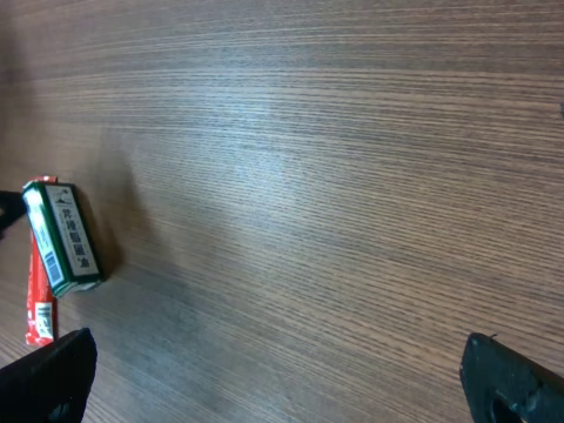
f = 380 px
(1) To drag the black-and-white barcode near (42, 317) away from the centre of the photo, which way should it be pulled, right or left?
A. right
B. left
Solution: B
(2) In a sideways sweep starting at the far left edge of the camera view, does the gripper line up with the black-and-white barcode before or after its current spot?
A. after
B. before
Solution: B
